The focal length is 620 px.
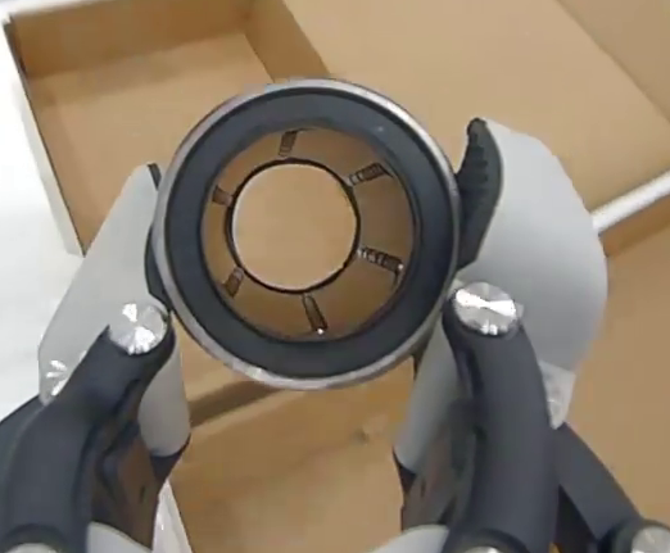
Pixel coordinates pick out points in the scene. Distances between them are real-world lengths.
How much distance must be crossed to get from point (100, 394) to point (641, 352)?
34.3 cm

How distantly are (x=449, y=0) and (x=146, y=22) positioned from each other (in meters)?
0.252

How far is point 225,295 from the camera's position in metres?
0.107

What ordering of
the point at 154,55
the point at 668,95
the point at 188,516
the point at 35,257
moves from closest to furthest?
the point at 188,516 < the point at 35,257 < the point at 668,95 < the point at 154,55

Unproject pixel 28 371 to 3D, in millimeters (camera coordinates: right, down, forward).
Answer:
(-192, 60, 384)

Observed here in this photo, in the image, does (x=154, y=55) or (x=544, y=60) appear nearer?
(x=544, y=60)

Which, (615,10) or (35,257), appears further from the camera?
(615,10)

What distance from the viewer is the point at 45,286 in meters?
0.408

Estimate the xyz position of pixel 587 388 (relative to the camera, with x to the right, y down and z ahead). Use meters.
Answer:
(0.140, 0.061, 0.366)

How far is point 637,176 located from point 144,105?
376 mm

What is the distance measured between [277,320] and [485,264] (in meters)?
0.037

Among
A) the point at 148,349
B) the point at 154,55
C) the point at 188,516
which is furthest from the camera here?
the point at 154,55

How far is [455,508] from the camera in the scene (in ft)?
0.248

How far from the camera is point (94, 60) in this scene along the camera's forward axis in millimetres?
480

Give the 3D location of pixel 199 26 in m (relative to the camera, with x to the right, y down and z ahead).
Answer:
(-0.120, -0.217, 0.505)

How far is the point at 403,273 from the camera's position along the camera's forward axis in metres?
0.107

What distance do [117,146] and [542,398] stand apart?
0.437 meters

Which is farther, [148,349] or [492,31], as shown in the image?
[492,31]

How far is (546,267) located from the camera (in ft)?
0.316

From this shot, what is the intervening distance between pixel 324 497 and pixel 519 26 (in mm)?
372

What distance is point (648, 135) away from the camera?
0.444m

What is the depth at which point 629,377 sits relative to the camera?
0.360 m

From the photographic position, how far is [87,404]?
0.081m
